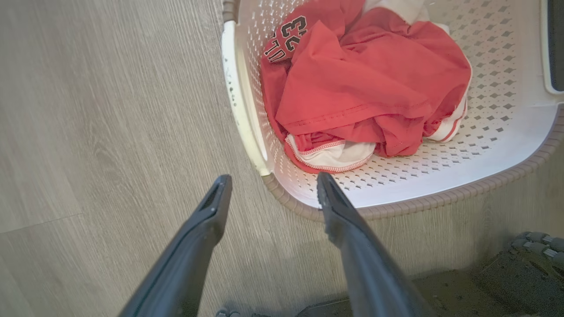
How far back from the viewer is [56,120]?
30.2 centimetres

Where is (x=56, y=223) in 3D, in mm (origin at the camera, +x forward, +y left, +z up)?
(328, 359, -116)

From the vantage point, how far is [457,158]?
0.23 m

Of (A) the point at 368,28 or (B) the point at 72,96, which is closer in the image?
(A) the point at 368,28

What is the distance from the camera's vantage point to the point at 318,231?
0.35 m

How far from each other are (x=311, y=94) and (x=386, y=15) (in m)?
0.13

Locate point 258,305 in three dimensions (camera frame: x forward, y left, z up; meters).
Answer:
(0.361, 0.037, -0.264)

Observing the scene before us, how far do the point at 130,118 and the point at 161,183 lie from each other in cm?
10.4

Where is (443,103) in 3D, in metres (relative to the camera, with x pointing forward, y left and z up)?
(0.259, -0.199, 0.059)

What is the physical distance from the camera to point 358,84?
0.22 m

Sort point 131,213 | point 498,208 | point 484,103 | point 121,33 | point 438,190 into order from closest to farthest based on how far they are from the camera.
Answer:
point 438,190 → point 484,103 → point 121,33 → point 131,213 → point 498,208

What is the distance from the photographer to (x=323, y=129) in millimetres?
252

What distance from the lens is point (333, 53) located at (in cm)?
21.1

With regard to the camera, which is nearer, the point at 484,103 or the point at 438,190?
the point at 438,190

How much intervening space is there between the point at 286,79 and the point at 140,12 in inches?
8.84

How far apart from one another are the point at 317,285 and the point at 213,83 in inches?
14.33

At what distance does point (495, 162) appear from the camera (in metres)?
0.20

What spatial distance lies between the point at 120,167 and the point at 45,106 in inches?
5.48

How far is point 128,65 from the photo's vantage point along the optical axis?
11.59 inches

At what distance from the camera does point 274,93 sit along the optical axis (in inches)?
10.34

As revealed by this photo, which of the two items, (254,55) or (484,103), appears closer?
(254,55)

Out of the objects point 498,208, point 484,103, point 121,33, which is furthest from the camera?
point 498,208

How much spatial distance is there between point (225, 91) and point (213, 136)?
2.63 inches
